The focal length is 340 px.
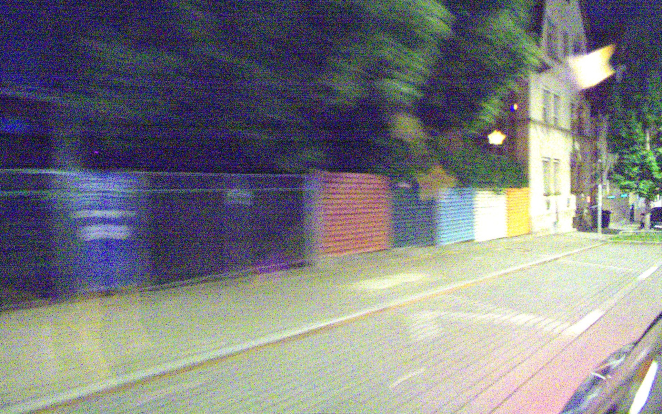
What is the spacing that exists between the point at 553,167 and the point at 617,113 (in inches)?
134

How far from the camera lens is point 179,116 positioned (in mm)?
6162

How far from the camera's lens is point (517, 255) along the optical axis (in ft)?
30.2

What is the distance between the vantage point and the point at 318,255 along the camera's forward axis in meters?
7.23

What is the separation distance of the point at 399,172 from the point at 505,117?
886cm

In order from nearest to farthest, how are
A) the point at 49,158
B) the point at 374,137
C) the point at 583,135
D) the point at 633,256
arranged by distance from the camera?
the point at 374,137, the point at 633,256, the point at 583,135, the point at 49,158

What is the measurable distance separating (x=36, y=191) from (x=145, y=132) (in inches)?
96.9

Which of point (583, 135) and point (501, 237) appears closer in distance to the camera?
point (501, 237)

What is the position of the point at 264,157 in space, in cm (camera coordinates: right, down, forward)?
(-125, -89, 690)

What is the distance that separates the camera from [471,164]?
10.8 m

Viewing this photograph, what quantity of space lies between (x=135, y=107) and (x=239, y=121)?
1.65 m

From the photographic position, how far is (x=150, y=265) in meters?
6.62

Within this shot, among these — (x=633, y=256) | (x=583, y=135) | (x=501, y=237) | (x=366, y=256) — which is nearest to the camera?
(x=366, y=256)

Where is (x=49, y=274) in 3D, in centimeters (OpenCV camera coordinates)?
(-480, 119, 592)

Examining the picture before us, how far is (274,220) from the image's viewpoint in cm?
1138

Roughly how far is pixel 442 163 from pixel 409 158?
5.33ft

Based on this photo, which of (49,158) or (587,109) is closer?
(587,109)

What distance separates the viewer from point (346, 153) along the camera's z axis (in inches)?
342

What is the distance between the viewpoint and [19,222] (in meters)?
6.86

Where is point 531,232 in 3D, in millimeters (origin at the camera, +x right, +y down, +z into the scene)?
(8434, 1170, 14093)

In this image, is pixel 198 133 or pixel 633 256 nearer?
pixel 198 133

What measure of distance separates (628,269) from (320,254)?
23.3 feet

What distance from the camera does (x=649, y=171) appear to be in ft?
48.1
